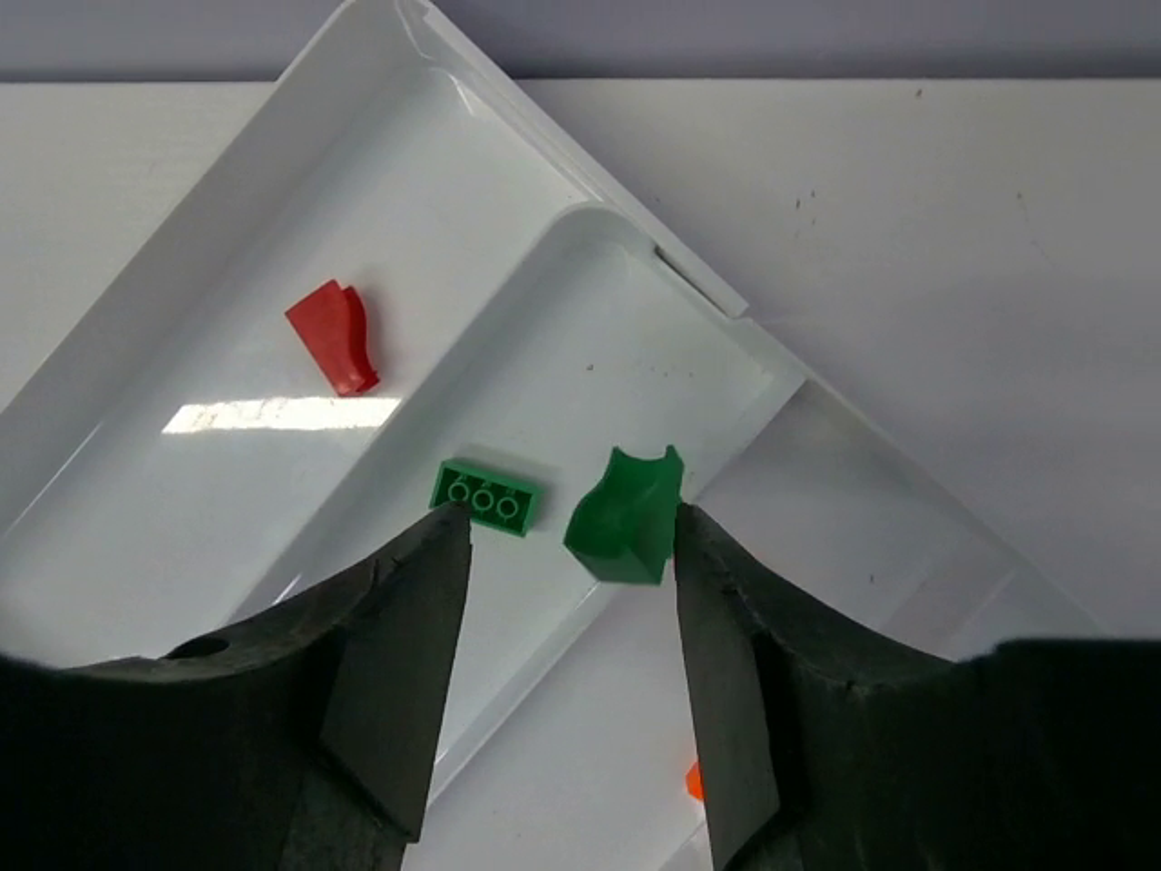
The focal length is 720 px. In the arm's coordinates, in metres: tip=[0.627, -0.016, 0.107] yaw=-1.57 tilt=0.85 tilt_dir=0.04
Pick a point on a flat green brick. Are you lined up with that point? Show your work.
Flat green brick: pixel (487, 498)
Going straight down, the gripper lands at: (591, 482)
Gap right in the picture ≈ -0.033 m
Gap up in the picture ≈ -0.004 m
Picture right, in the arm's axes = (cos(yaw), sin(yaw)) = (cos(-1.57), sin(-1.57)) = (0.001, -1.000)
Picture up, in the arm's axes = (-sin(yaw), cos(yaw)) = (1.000, 0.001)
Move = gap right × picture right + gap up × picture up = -0.033 × (0.001, -1.000) + (-0.004) × (1.000, 0.001) = (-0.004, 0.033) m
Target = tip + move = (0.627, -0.016) + (-0.004, 0.033) = (0.623, 0.017) m
Length of the move = √((-0.004)² + 0.033²) = 0.033 m
Lined up (within 0.02 m)? 0.033 ≥ 0.02, so no
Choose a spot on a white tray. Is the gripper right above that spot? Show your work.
White tray: pixel (200, 527)
Going straight down, the gripper lands at: (591, 482)
Gap right in the picture ≈ -0.132 m
Gap up in the picture ≈ -0.016 m
Picture right, in the arm's axes = (cos(yaw), sin(yaw)) = (cos(-1.57), sin(-1.57)) = (0.001, -1.000)
Picture up, in the arm's axes = (-sin(yaw), cos(yaw)) = (1.000, 0.001)
Move = gap right × picture right + gap up × picture up = -0.132 × (0.001, -1.000) + (-0.016) × (1.000, 0.001) = (-0.016, 0.132) m
Target = tip + move = (0.627, -0.016) + (-0.016, 0.132) = (0.611, 0.116) m
Length of the move = √((-0.016)² + 0.132²) = 0.133 m
Lined up (within 0.02 m)? 0.133 ≥ 0.02, so no
